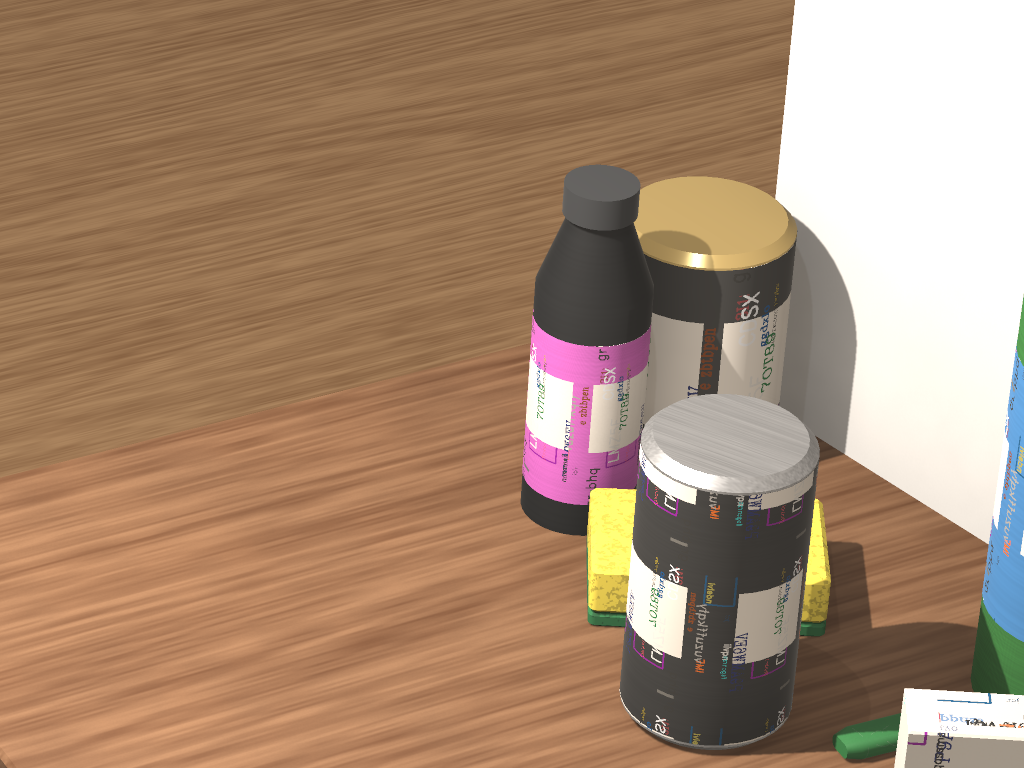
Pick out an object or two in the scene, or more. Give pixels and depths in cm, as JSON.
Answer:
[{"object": "can", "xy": [718, 570], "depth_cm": 150.3}]

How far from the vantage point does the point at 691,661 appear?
1.525m

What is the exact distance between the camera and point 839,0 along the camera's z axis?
1650mm

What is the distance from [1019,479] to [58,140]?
195.4 centimetres

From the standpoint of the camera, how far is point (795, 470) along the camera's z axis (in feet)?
4.905

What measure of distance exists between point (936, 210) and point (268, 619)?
0.312 meters

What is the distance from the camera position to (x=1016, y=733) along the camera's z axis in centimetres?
145.1

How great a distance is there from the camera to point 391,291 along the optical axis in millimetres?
3202

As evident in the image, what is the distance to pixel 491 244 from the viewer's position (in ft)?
10.742

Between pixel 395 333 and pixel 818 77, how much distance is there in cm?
149.1

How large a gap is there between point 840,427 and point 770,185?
166.4cm

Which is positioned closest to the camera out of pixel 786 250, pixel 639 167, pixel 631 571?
pixel 631 571

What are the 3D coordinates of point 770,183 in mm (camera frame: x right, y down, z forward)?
(213, -165, 3387)

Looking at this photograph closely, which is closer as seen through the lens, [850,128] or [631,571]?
[631,571]

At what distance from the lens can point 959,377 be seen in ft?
5.458

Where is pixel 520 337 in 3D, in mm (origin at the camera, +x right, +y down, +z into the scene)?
(7, -36, 3153)

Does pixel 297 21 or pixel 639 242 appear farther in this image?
pixel 297 21

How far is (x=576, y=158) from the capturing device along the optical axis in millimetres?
3406
